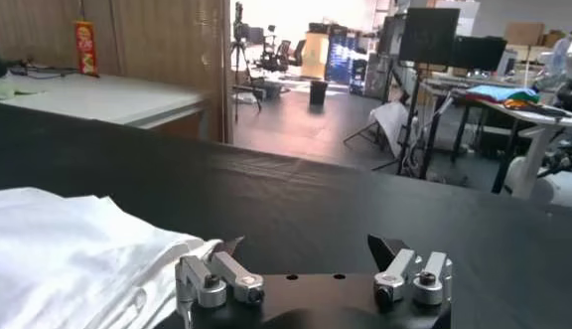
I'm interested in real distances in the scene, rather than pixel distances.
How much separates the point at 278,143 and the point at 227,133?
83.73 inches

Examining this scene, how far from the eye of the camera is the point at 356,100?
575.3 centimetres

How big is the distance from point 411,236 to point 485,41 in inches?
149.78

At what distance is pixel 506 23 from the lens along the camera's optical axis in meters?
5.745

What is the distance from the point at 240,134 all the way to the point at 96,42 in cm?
205.8

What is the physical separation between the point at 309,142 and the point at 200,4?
7.168 ft

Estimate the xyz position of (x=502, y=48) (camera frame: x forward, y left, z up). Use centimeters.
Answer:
(333.2, -226.4, 121.1)

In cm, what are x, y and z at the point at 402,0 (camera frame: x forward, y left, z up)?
(334.8, -121.1, 169.8)

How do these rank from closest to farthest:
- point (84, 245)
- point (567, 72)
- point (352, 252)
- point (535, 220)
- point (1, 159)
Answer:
point (84, 245) < point (352, 252) < point (535, 220) < point (1, 159) < point (567, 72)

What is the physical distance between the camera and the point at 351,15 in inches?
237.48

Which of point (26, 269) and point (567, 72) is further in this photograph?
point (567, 72)

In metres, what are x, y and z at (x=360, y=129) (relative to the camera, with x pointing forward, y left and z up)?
(4.027, -0.928, 0.430)

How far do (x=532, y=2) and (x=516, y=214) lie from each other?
7.042 metres

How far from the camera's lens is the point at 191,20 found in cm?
141.6

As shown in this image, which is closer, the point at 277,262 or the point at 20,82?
the point at 277,262

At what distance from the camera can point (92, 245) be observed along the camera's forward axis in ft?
1.053

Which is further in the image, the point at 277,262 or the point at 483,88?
the point at 483,88

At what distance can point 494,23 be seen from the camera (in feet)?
19.025

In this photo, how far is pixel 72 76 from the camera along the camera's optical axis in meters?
1.314

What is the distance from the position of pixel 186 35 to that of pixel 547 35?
6575mm

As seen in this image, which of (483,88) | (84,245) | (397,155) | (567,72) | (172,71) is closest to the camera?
(84,245)

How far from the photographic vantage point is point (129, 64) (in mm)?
1537

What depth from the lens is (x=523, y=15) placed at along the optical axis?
18.544 feet
